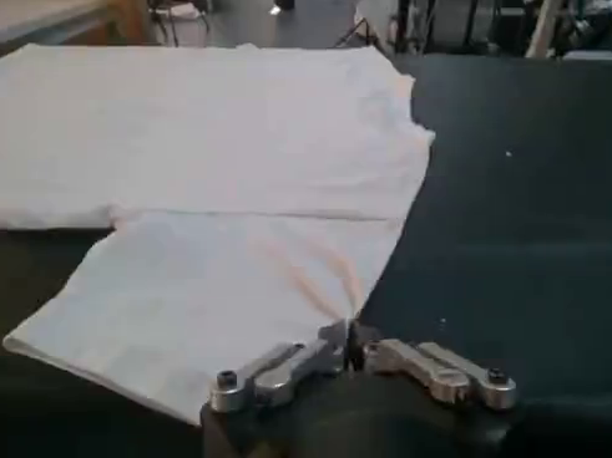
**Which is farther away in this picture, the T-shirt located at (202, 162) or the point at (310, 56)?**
point at (310, 56)

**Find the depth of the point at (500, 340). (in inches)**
8.7

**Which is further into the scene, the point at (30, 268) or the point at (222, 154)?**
point at (222, 154)

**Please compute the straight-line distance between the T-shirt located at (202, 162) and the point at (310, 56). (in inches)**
13.1

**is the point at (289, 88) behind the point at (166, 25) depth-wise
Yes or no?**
No

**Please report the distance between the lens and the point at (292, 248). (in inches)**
11.2

